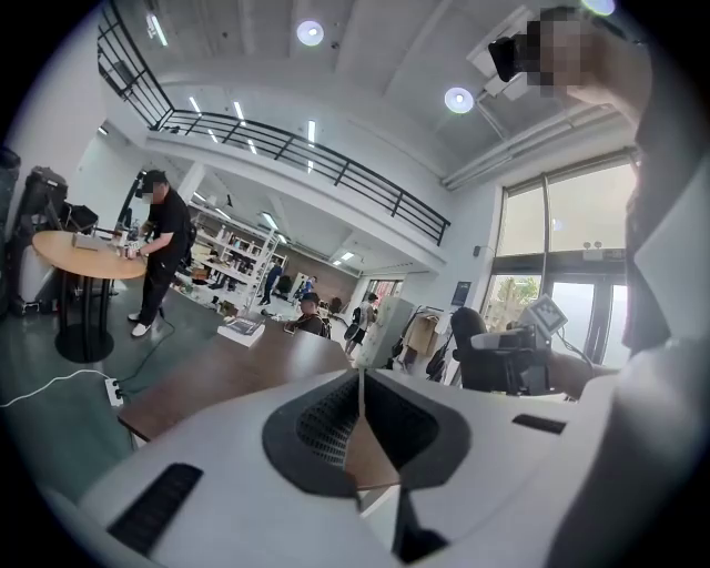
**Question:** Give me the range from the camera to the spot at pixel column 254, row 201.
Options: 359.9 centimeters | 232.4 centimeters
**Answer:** 359.9 centimeters

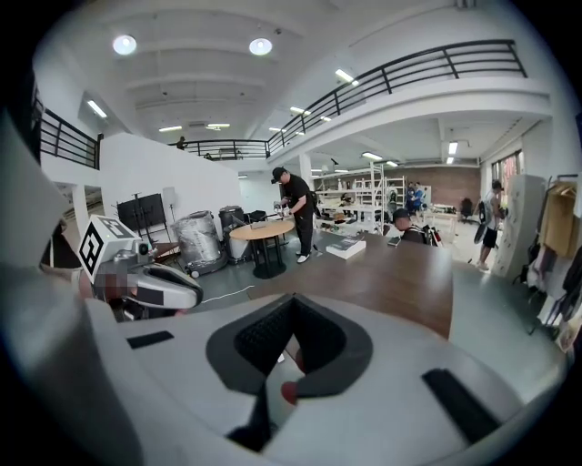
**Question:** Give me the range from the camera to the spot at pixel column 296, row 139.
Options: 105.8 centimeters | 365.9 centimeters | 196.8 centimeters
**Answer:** 365.9 centimeters

